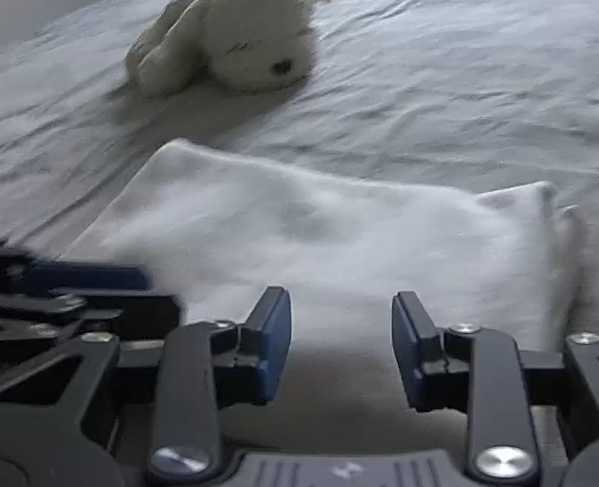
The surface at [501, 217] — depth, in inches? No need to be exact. Around 9in.
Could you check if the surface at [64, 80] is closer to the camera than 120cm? Yes.
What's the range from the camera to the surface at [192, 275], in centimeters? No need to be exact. Around 24cm.
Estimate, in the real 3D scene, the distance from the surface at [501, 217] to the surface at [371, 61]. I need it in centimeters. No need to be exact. Around 36cm.
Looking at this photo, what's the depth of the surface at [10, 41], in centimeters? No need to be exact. Around 177cm.
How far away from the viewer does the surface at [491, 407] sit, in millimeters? Around 69mm.
